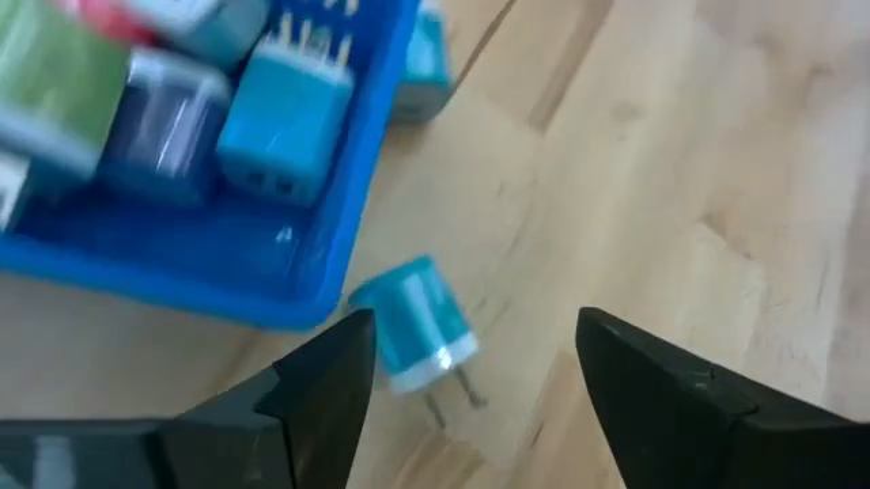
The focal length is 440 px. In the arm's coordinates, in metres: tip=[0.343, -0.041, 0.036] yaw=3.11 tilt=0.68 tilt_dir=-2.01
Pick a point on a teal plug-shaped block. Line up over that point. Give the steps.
Teal plug-shaped block: at (407, 323)
Spot straight below the gripper: (446, 333)
Offset right in the picture ≈ -0.012 m
Offset up in the picture ≈ 0.003 m
Picture right, in the arm's axes = (cos(yaw), sin(yaw)) = (cos(3.11), sin(3.11)) = (-1.000, 0.032)
Picture up, in the arm's axes = (-sin(yaw), cos(yaw)) = (-0.032, -1.000)
Move = offset right × picture right + offset up × picture up = -0.012 × (-1.000, 0.032) + 0.003 × (-0.032, -1.000) = (0.012, -0.003) m
New position = tip + move = (0.343, -0.041) + (0.012, -0.003) = (0.355, -0.044) m
Length of the move = √(0.012² + (-0.003)²) = 0.012 m
Lined up already (within 0.02 m)? 0.012 < 0.02, so yes
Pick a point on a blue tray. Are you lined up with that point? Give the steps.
Blue tray: at (233, 265)
Spot straight below the gripper: (446, 333)
Offset right in the picture ≈ -0.066 m
Offset up in the picture ≈ 0.023 m
Picture right, in the arm's axes = (cos(yaw), sin(yaw)) = (cos(3.11), sin(3.11)) = (-1.000, 0.032)
Picture up, in the arm's axes = (-sin(yaw), cos(yaw)) = (-0.032, -1.000)
Move = offset right × picture right + offset up × picture up = -0.066 × (-1.000, 0.032) + 0.023 × (-0.032, -1.000) = (0.065, -0.025) m
New position = tip + move = (0.343, -0.041) + (0.065, -0.025) = (0.408, -0.066) m
Length of the move = √(0.065² + (-0.025)²) = 0.070 m
Lined up (within 0.02 m)? 0.070 ≥ 0.02, so no
